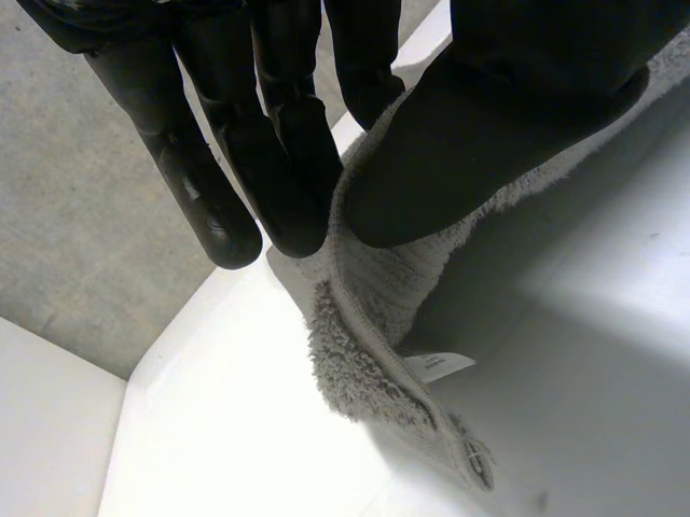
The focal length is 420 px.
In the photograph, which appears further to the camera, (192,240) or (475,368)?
(192,240)

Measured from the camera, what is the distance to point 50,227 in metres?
0.576

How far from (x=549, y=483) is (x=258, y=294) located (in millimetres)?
353

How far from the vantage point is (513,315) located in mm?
173

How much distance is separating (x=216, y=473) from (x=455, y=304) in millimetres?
205

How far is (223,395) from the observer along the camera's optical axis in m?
0.355

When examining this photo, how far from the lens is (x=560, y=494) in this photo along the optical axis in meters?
0.122

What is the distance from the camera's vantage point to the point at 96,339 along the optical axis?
63.1 cm

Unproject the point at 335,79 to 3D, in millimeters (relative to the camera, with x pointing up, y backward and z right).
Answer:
(288, -662, -16)

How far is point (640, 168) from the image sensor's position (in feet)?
0.567

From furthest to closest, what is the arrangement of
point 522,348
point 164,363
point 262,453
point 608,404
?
point 164,363, point 262,453, point 522,348, point 608,404

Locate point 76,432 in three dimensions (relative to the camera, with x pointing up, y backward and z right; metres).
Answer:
(-0.198, -0.486, -0.313)

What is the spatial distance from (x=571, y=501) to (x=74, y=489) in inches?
18.88

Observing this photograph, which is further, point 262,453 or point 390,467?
point 262,453

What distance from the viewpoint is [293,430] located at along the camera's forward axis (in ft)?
0.815

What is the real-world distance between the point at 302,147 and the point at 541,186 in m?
0.129

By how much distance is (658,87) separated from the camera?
18.9 centimetres

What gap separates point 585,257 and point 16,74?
2.173ft

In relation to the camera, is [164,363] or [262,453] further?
[164,363]

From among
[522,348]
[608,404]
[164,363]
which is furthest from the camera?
[164,363]

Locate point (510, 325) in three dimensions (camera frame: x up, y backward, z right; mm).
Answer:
(-26, -171, 67)

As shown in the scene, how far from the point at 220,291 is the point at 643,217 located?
49.1 cm

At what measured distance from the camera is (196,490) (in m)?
0.292
